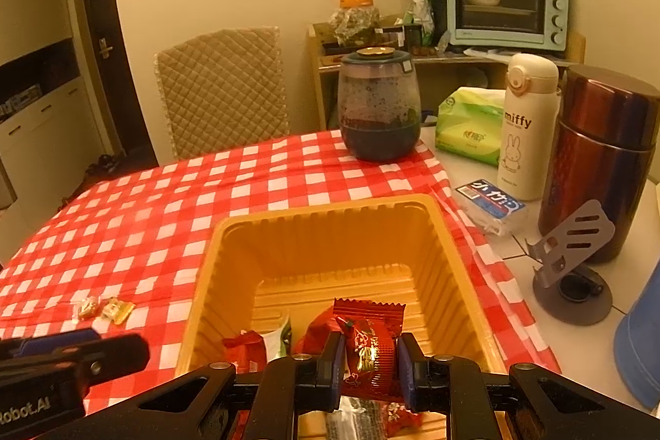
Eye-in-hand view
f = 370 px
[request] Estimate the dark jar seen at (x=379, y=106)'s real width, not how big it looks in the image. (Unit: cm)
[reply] I'd estimate 12.1 cm.
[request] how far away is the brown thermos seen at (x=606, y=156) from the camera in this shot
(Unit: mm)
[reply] Depth: 294 mm.
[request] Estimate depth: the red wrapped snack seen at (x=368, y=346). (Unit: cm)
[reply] I'd say 13.4 cm.
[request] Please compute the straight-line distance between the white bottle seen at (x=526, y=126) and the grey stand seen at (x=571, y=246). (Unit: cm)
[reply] My estimate is 17.5 cm.
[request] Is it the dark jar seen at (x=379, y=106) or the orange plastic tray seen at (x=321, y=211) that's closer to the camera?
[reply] I'd say the orange plastic tray.
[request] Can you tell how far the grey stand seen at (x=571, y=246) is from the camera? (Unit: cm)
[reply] It's about 29.7 cm away.
